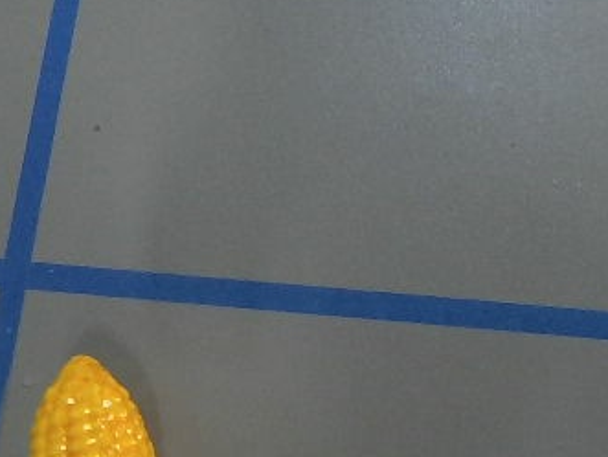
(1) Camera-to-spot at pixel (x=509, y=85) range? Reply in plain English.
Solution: Roughly 31.1 centimeters from the viewpoint.
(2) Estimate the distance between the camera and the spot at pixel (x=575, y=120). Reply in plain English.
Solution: Somewhere near 30.6 centimeters.
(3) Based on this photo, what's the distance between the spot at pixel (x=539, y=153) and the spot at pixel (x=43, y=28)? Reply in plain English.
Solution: Roughly 19.6 centimeters in a straight line.
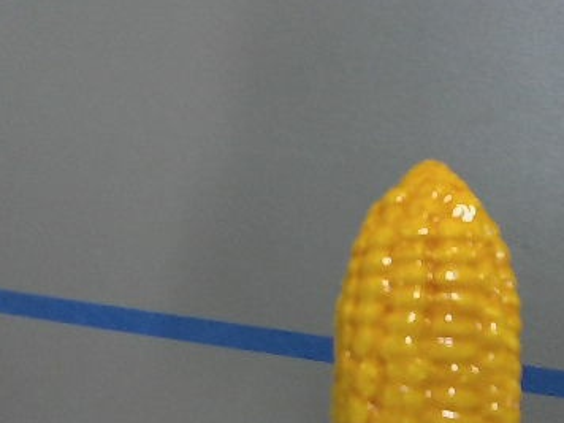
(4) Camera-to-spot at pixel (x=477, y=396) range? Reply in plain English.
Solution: Roughly 15.3 centimeters from the viewpoint.
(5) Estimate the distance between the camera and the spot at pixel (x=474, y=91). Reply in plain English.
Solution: Somewhere near 31.3 centimeters.
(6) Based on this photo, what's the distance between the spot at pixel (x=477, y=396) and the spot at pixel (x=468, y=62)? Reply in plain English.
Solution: Roughly 19.9 centimeters in a straight line.
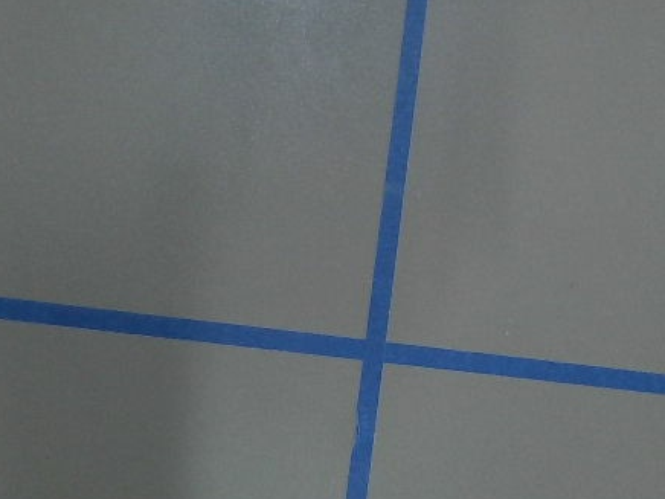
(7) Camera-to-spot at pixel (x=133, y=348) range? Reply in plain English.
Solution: Roughly 32.5 centimeters from the viewpoint.
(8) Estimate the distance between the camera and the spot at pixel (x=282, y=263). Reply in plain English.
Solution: Somewhere near 33.5 centimeters.
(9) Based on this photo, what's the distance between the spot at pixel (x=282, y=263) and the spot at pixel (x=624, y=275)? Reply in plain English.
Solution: Roughly 16.9 centimeters in a straight line.
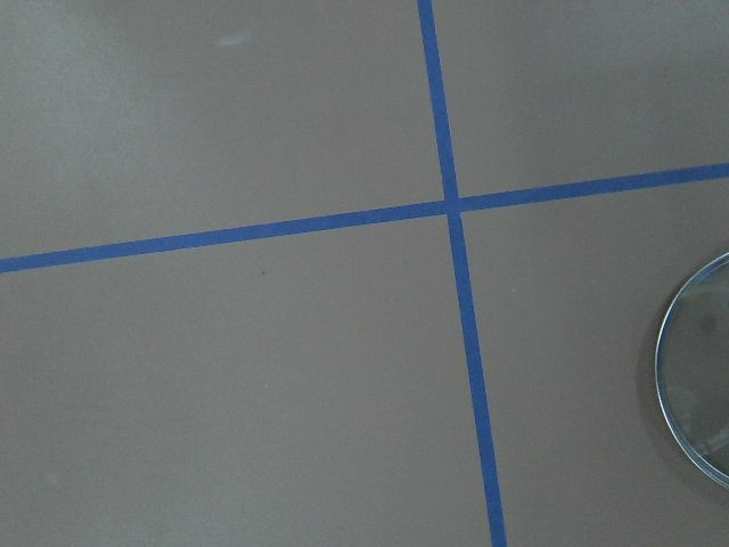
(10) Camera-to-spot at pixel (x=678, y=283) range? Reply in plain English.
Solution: Roughly 36.3 centimeters from the viewpoint.
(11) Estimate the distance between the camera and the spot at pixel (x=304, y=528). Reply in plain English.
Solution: Somewhere near 36.8 centimeters.
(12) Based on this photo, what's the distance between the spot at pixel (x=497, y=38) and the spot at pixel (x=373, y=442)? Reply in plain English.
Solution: Roughly 30.0 centimeters in a straight line.
